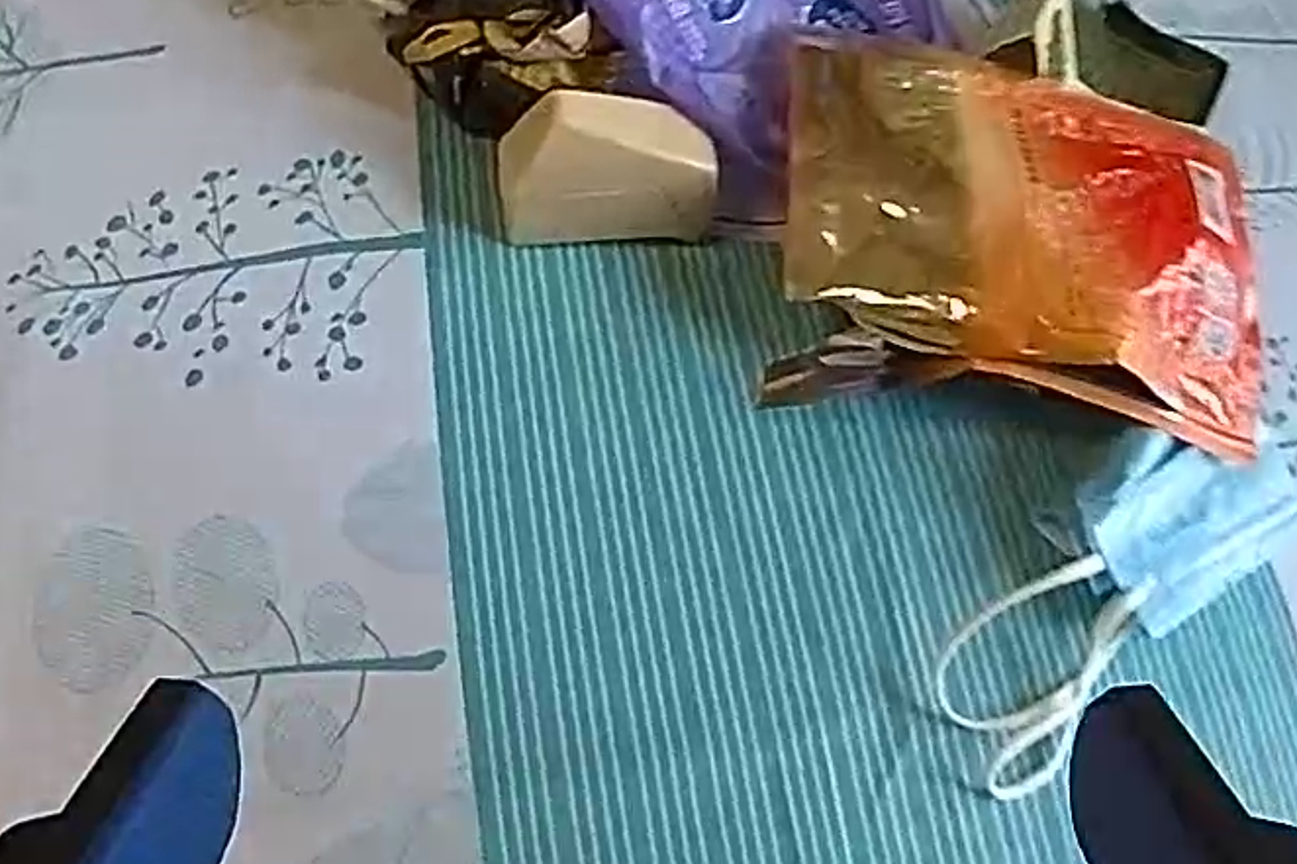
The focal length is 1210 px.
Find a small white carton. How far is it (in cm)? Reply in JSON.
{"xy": [602, 169], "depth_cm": 33.4}
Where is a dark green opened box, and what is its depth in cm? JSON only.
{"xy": [1107, 24], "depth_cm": 41.5}
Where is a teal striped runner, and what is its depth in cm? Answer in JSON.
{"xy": [643, 810], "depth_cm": 27.1}
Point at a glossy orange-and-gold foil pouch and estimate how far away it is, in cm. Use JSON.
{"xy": [1035, 224], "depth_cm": 31.1}
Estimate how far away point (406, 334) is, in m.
0.336
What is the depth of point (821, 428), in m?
0.333
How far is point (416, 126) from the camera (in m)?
0.380
